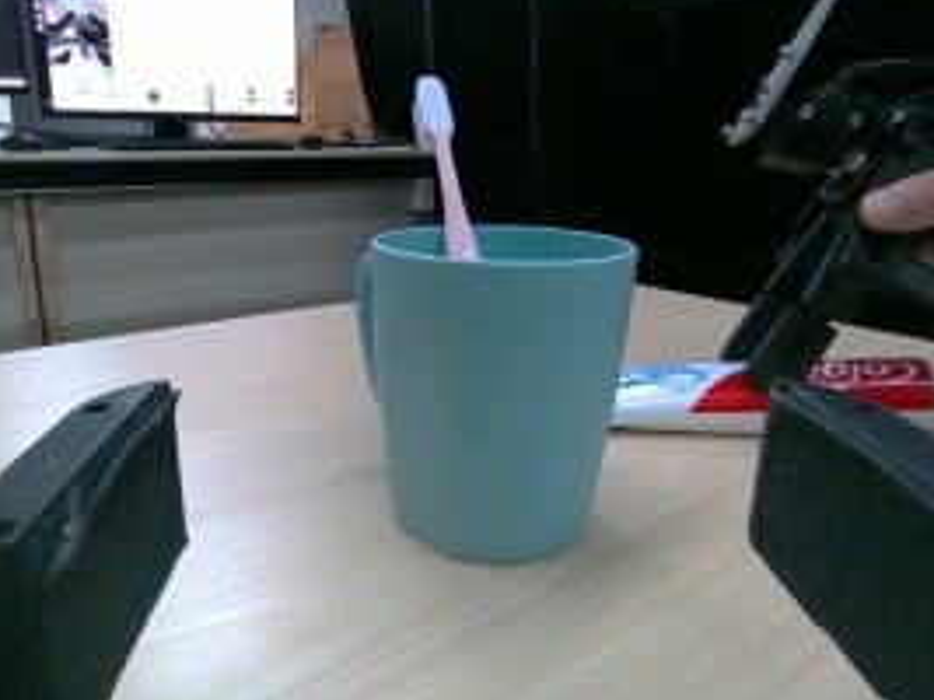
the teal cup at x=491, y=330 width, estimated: 8 centimeters.
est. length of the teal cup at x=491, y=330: 13 centimeters.
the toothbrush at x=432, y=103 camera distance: 30 centimeters.
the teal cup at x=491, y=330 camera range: 22 centimeters.
